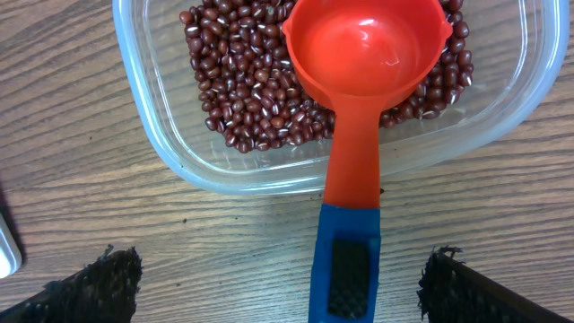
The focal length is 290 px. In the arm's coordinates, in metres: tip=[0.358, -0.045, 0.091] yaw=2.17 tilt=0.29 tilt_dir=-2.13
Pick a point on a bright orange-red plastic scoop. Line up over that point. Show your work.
Bright orange-red plastic scoop: pixel (365, 44)
Where the gripper would land: (302, 190)
Gap right in the picture ≈ 0.031 m
Gap up in the picture ≈ 0.081 m
Picture right, in the arm's axes = (cos(yaw), sin(yaw)) = (cos(2.17), sin(2.17)) = (-0.564, 0.826)
Picture up, in the arm's axes = (-sin(yaw), cos(yaw)) = (-0.826, -0.564)
Move = gap right × picture right + gap up × picture up = 0.031 × (-0.564, 0.826) + 0.081 × (-0.826, -0.564) = (-0.084, -0.020) m
Target = tip + move = (0.358, -0.045) + (-0.084, -0.020) = (0.274, -0.065) m
Length of the move = √((-0.084)² + (-0.020)²) = 0.086 m
Already lined up (within 0.02 m)? 0.086 ≥ 0.02, so no
